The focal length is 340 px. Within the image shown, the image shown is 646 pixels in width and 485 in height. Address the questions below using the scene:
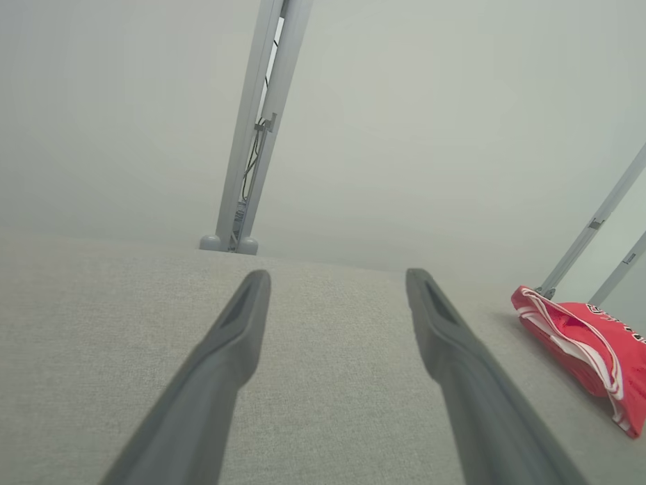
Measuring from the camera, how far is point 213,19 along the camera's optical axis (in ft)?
1.791

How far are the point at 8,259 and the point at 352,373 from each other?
13.28 inches

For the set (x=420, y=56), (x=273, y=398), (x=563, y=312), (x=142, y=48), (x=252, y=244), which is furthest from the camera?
(x=252, y=244)

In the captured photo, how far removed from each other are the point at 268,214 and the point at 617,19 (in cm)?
89.9

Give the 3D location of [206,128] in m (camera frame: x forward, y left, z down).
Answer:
(0.626, 0.207, -0.204)

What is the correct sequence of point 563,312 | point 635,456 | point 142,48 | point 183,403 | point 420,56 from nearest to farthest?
point 183,403, point 635,456, point 563,312, point 142,48, point 420,56

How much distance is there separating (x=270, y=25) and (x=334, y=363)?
547 millimetres

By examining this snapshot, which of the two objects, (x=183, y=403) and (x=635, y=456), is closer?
(x=183, y=403)

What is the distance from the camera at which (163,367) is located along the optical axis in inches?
10.29

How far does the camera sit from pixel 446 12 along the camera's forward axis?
63.0cm

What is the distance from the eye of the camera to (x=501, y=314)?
1.697 ft

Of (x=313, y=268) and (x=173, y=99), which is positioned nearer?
(x=313, y=268)

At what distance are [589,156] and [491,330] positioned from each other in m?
0.750

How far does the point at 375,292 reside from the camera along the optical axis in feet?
1.506

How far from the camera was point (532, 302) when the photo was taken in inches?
18.38

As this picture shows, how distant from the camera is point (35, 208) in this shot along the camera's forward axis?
620mm

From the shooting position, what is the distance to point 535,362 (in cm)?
42.2

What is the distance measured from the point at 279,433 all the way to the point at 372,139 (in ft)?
2.019

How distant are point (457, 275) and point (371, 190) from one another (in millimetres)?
425

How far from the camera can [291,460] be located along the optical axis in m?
0.225

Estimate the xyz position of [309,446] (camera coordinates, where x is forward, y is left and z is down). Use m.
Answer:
(0.237, 0.009, 0.145)

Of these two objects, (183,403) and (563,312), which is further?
(563,312)

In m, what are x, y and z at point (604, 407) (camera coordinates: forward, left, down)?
(0.383, -0.348, 0.204)
